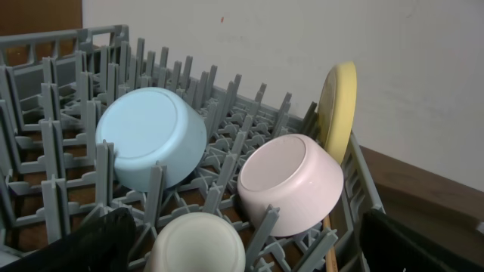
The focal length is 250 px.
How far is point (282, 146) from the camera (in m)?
0.276
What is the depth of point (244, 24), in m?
0.552
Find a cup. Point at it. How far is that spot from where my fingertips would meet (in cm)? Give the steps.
Where the fingertips would meet: at (241, 223), depth ≈ 9.5 cm
Cup: at (198, 243), depth ≈ 15.1 cm
Forward = object depth - fingertip depth = 15.1 - 9.5 = 5.6 cm
Right of the fingertips ≈ -2.7 cm
Down from the fingertips ≈ 3.3 cm
Total distance = sqrt(forward^2 + right^2 + down^2) = sqrt(5.6^2 + (-2.7)^2 + 3.3^2) = 7.0 cm
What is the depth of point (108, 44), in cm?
50.6
